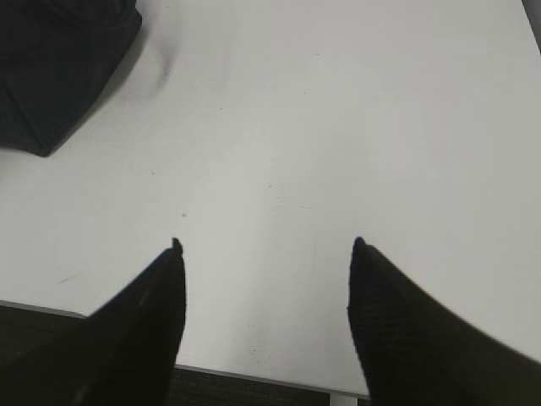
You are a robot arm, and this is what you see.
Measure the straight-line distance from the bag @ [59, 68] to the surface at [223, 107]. around 16.3cm
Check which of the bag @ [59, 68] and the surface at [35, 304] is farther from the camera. the bag @ [59, 68]
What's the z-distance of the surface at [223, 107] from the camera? around 46.3cm
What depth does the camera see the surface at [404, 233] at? around 38.3cm
